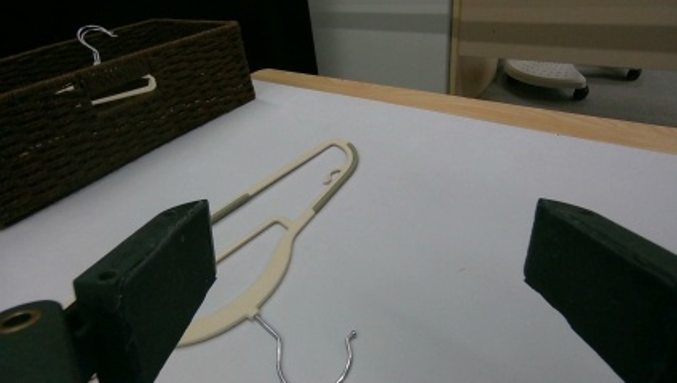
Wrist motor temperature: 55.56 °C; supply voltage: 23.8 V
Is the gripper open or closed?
The gripper is open.
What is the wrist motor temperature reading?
The wrist motor temperature is 55.56 °C.
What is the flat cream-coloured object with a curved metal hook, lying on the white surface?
A clothes hanger
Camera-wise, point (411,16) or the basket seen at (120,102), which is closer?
In the depth comparison of point (411,16) and the basket seen at (120,102), the closer one is the basket seen at (120,102).
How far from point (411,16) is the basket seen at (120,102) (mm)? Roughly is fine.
The basket seen at (120,102) and point (411,16) are 1305 millimetres apart.
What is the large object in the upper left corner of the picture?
A dark brown woven basket
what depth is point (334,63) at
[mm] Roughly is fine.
From where the picture was taken, point (334,63) is about 1810 millimetres away.
